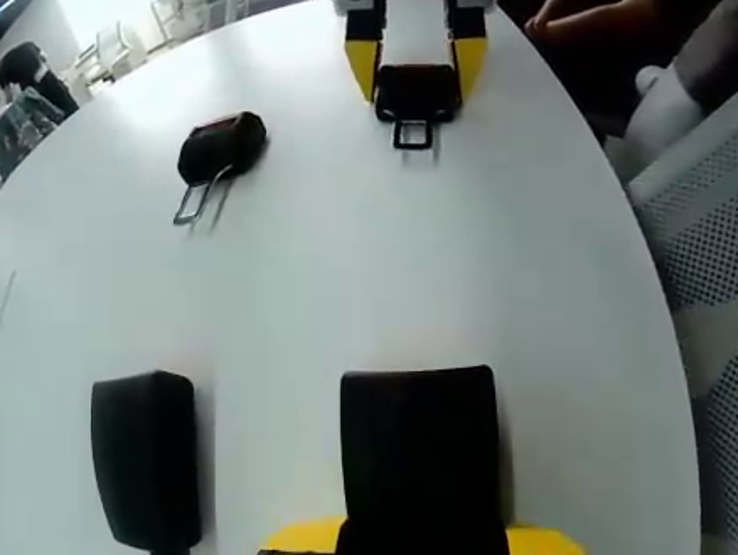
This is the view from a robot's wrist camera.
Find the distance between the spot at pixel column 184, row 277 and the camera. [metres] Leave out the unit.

0.17

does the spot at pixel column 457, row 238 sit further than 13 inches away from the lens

No.

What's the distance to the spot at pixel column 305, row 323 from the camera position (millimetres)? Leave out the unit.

151

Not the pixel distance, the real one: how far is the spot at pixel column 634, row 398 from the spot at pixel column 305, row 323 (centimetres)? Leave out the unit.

15

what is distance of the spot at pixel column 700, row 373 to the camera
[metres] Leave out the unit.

0.12

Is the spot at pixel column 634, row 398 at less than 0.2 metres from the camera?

Yes.

